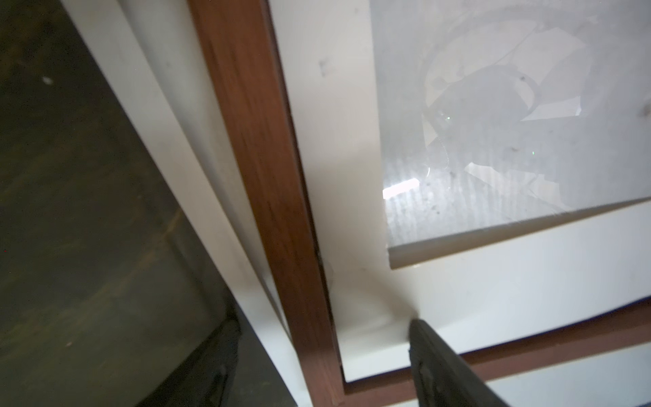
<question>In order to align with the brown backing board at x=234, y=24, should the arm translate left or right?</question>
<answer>left</answer>
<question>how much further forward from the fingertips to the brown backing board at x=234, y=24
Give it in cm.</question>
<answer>0.7</answer>
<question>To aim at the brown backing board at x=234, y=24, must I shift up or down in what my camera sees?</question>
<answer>up</answer>
